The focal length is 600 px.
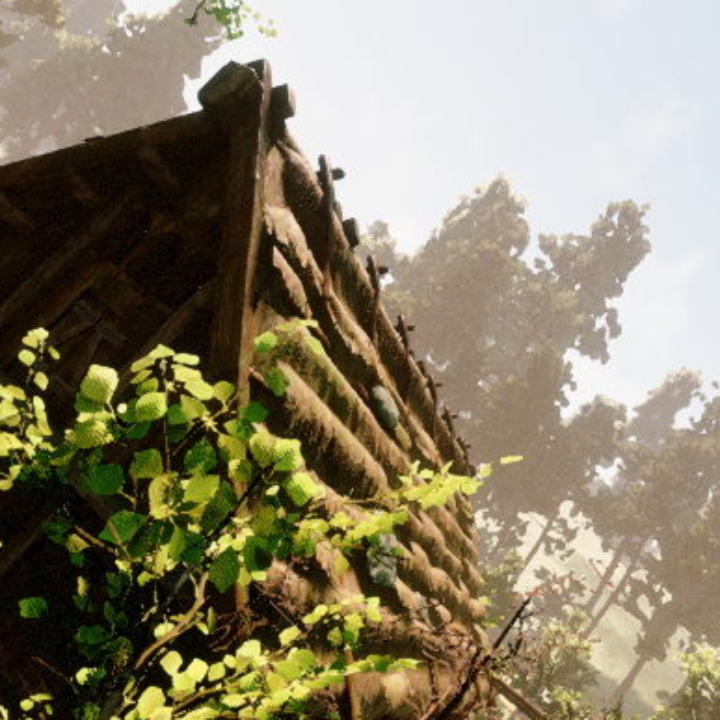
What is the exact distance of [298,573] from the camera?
17.1 ft

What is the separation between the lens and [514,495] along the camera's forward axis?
63.3 m

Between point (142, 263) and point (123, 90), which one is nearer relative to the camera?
point (142, 263)

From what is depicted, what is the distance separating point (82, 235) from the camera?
7766 millimetres

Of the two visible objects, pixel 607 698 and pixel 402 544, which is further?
pixel 607 698

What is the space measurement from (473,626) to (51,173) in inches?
477

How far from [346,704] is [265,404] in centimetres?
306

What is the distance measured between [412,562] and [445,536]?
3.34m

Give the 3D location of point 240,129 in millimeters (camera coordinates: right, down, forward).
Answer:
(-1165, -2338, 6928)

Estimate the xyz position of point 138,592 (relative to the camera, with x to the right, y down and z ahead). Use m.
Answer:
(-1.76, 1.90, 4.89)

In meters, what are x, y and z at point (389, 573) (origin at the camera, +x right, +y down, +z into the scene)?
(0.39, 2.71, 7.22)

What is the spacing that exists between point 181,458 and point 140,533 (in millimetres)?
3864

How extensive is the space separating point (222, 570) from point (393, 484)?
7115mm

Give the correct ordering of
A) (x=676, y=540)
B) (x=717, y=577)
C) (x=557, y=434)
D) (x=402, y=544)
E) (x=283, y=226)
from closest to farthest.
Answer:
1. (x=283, y=226)
2. (x=402, y=544)
3. (x=717, y=577)
4. (x=676, y=540)
5. (x=557, y=434)

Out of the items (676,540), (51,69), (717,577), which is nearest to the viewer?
(717,577)

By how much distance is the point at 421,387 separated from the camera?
38.7 feet

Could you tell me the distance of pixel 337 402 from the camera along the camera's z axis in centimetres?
734

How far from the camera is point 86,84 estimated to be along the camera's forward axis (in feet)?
298

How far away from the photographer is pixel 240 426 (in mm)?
2438

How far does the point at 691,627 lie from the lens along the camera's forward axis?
2052 inches

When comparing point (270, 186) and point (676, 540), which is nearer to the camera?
point (270, 186)

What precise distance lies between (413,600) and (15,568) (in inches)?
191

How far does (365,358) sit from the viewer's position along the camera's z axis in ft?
28.1
